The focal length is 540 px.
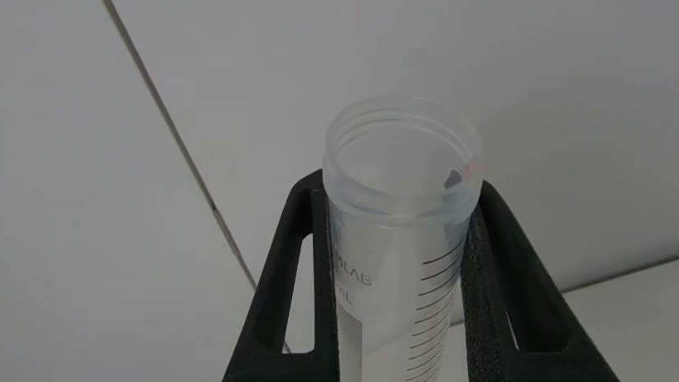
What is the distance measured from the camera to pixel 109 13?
0.29 metres

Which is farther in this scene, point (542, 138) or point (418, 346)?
point (542, 138)

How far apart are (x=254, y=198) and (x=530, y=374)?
32.2 cm

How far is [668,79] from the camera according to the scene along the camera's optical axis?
38.9 centimetres

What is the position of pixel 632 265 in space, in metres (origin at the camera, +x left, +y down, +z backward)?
(-0.288, 0.073, -0.516)

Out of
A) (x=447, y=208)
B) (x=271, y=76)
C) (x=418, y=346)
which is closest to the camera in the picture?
(x=447, y=208)

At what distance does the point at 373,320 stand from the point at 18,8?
263mm

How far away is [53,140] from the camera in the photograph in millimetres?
327

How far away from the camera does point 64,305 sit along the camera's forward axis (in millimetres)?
410

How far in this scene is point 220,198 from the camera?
376 mm

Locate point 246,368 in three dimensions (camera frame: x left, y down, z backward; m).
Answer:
(0.013, 0.025, -0.076)

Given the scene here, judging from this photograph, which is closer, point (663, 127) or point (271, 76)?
point (271, 76)

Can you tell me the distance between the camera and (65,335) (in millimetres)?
430

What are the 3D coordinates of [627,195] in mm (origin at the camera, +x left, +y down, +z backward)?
(-248, 4, -454)

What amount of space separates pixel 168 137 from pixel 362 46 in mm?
134

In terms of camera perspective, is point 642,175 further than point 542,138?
Yes

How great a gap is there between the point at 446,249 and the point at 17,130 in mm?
300

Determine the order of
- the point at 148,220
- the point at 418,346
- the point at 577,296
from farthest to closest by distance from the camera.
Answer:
the point at 577,296, the point at 148,220, the point at 418,346

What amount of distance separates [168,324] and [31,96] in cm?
21.6

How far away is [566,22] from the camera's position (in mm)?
349

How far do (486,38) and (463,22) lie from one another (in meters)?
0.02

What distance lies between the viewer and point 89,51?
298 mm

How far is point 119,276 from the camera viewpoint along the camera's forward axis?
403mm
